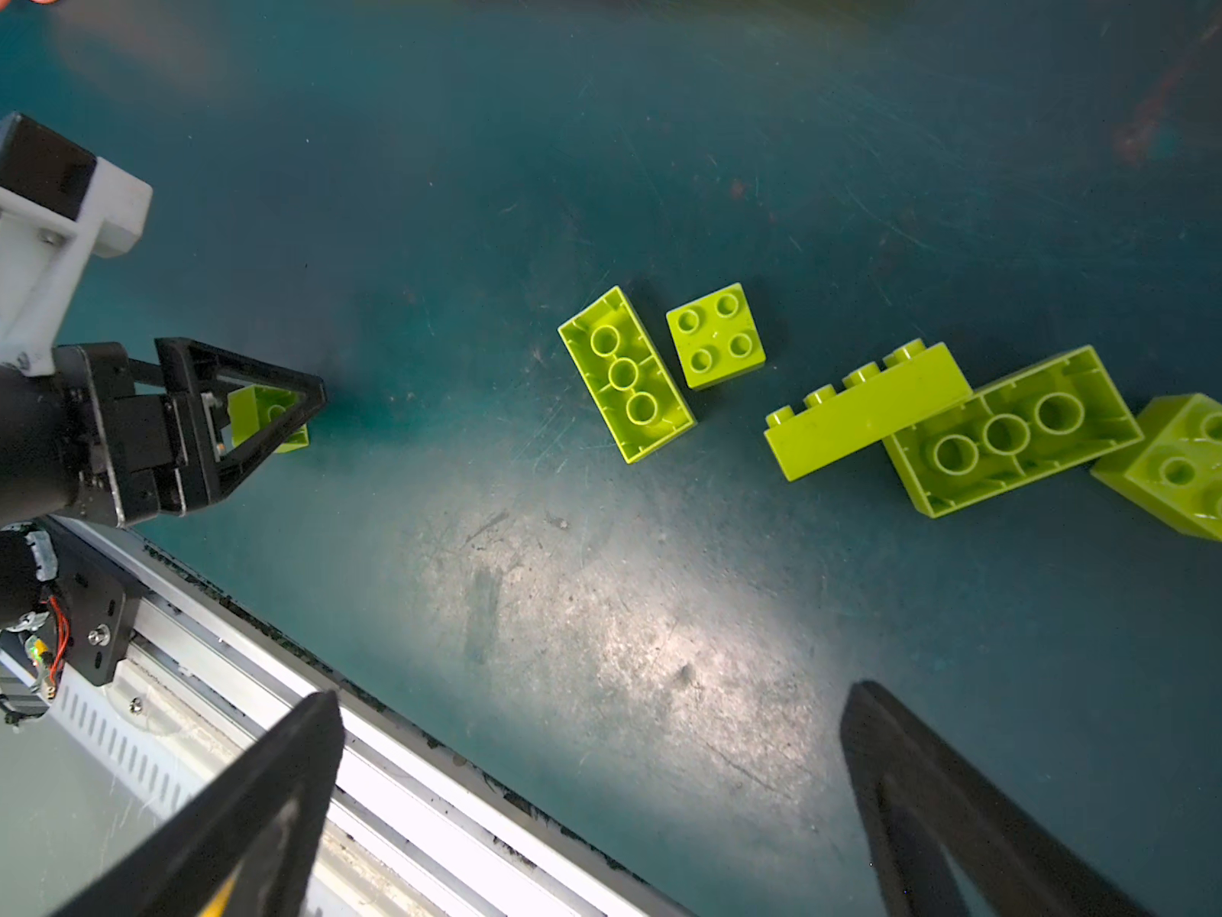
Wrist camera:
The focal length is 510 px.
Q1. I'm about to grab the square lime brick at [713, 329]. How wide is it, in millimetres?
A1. It's about 32 millimetres across.

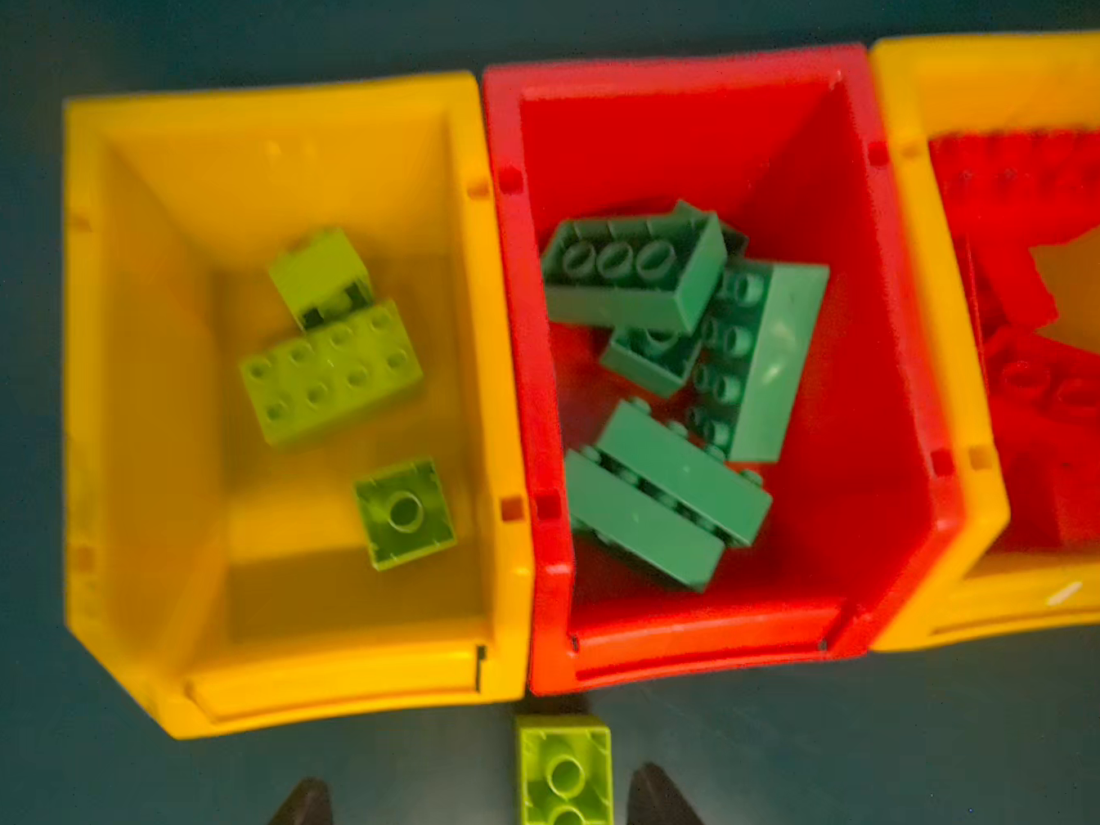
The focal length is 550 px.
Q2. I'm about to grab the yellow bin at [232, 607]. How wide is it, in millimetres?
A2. It's about 121 millimetres across.

